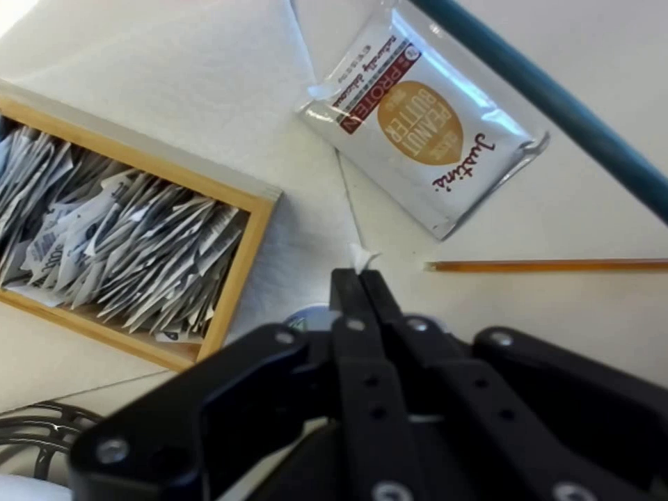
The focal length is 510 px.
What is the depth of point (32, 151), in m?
0.218
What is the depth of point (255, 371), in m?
0.107
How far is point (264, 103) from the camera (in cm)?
26.3
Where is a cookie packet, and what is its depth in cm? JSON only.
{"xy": [408, 115], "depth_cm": 25.0}
